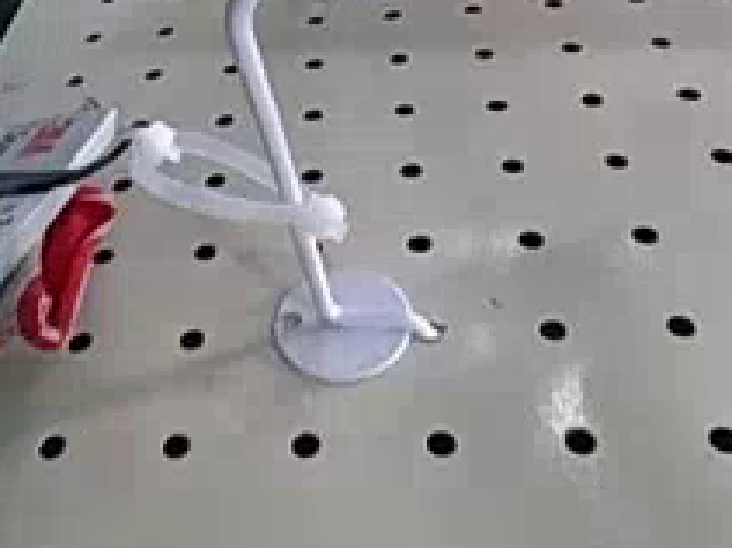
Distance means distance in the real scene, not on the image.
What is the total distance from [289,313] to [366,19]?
140 millimetres

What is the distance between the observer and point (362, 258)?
201 mm

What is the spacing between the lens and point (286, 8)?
284 mm

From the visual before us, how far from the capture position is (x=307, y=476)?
0.161 metres

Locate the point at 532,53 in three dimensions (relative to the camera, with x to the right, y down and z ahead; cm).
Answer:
(5.5, -7.5, 25.9)

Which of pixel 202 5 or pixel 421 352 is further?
pixel 202 5

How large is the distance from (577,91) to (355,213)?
0.086 metres

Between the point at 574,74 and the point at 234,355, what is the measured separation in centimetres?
14.7

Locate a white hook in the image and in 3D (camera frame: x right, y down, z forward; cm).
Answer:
(275, 147), at (-1.7, -2.3, 13.6)

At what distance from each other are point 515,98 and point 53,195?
15.2 cm

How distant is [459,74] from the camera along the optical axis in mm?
253

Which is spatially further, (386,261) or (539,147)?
(539,147)

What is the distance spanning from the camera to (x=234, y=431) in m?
0.168

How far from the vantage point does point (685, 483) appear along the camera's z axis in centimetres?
16.1

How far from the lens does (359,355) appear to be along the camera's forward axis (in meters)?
0.178

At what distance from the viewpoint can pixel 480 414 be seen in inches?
6.73

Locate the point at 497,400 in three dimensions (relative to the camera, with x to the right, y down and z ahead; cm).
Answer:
(2.8, 2.8, 17.3)

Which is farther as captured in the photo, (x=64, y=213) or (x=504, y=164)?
(x=504, y=164)
